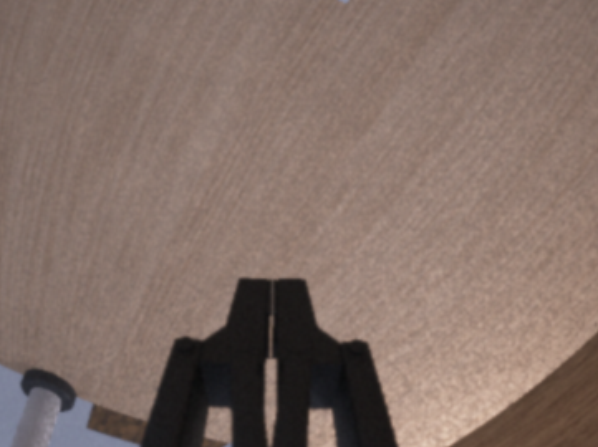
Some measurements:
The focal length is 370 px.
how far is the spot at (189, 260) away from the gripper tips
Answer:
About 22.9 cm.
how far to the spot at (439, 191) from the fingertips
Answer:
About 24.8 cm.
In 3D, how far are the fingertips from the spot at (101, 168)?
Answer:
About 22.7 cm.
